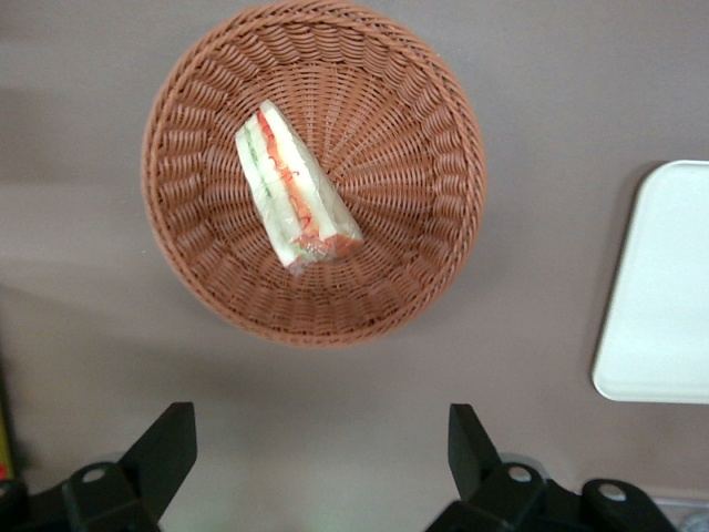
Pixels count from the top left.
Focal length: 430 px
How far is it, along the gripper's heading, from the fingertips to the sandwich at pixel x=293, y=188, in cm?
Around 17.3 cm forward.
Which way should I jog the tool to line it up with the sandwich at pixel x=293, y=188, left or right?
The sandwich at pixel x=293, y=188? left.
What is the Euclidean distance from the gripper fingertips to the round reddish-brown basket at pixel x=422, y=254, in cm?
I estimate 26.7 cm.
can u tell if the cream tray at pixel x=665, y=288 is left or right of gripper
I'm going with right.
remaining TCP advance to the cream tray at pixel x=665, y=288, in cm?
28.6 cm.
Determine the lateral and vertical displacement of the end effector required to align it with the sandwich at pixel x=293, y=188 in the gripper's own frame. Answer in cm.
Move the gripper 3.5 cm left and 8.7 cm up.
